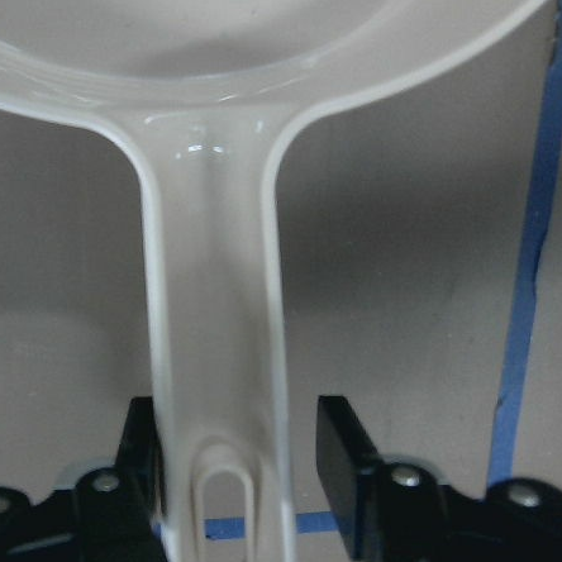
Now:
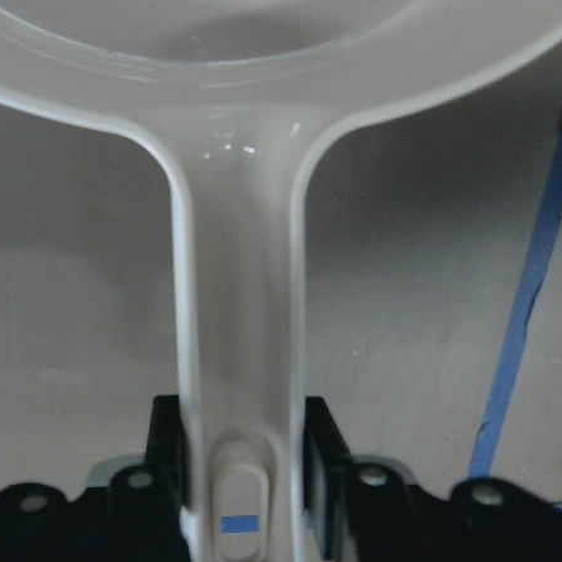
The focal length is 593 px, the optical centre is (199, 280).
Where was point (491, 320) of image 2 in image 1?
[497, 276]
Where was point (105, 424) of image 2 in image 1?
[86, 409]
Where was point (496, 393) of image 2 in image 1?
[511, 360]
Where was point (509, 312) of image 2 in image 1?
[515, 266]
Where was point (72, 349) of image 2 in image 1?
[48, 321]
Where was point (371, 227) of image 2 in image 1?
[360, 173]
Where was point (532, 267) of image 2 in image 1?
[534, 215]
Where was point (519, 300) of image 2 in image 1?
[524, 252]
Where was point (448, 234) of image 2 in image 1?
[442, 180]
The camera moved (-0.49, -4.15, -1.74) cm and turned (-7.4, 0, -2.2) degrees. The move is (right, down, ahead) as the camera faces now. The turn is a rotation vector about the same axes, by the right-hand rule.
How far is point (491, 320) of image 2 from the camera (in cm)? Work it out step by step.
Match in image 1: (497, 276)
Lens distortion: small
With the camera's turn undone = (497, 276) rotated by (7.4, 0, 2.2) degrees = (501, 211)
Disparity in y = 211 - 320 = -109 px
Pixels from centre = 211 - 280 = -69 px
Depth = (focal length * move down - pixels from centre * move ahead) / disparity = (593 * (-4.15) - (-69) * (-1.74)) / (-109) = (-2460.95 - 120.06) / (-109) = -2581.01 / (-109) = 23.7 cm
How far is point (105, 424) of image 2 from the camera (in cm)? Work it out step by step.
Match in image 1: (86, 409)
Lens distortion: small
With the camera's turn undone = (86, 409) rotated by (7.4, 0, 2.2) degrees = (85, 326)
Disparity in y = 326 - 424 = -98 px
Pixels from centre = 326 - 280 = 46 px
Depth = (focal length * move down - pixels from centre * move ahead) / disparity = (593 * (-4.15) - 46 * (-1.74)) / (-98) = (-2460.95 - (-80.04)) / (-98) = -2380.91 / (-98) = 24.3 cm
